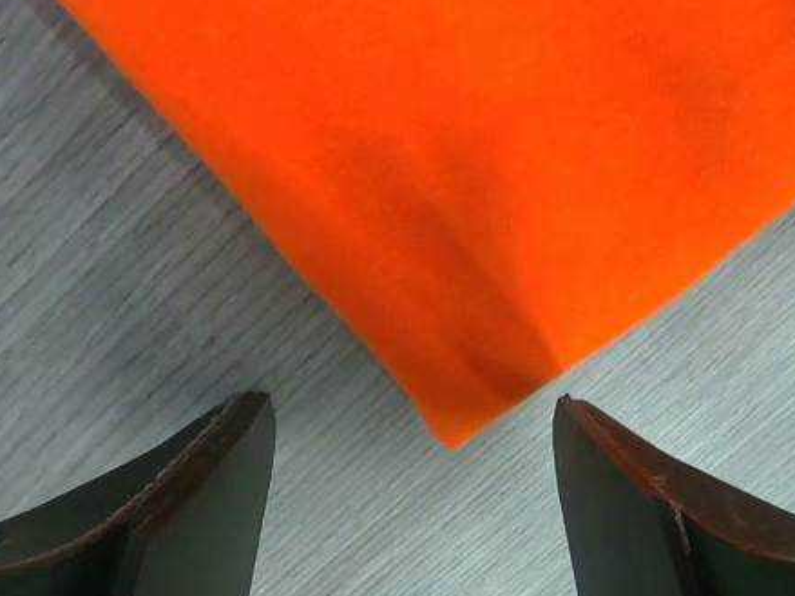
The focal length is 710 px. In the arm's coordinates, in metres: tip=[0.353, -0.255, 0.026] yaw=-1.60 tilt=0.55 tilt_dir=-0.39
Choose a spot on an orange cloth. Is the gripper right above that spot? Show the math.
Orange cloth: at (504, 111)
Spot straight below the gripper: (407, 400)
Gap right in the picture ≈ 0.015 m
Gap up in the picture ≈ 0.060 m
Picture right, in the arm's axes = (cos(yaw), sin(yaw)) = (cos(-1.60), sin(-1.60)) = (-0.029, -1.000)
Picture up, in the arm's axes = (-sin(yaw), cos(yaw)) = (1.000, -0.029)
Move = gap right * picture right + gap up * picture up = 0.015 * (-0.029, -1.000) + 0.060 * (1.000, -0.029) = (0.060, -0.017) m
Target = tip + move = (0.353, -0.255) + (0.060, -0.017) = (0.413, -0.272) m
Length of the move = sqrt(0.060^2 + (-0.017)^2) = 0.062 m
Lined up (within 0.02 m)? 0.062 >= 0.02, so no
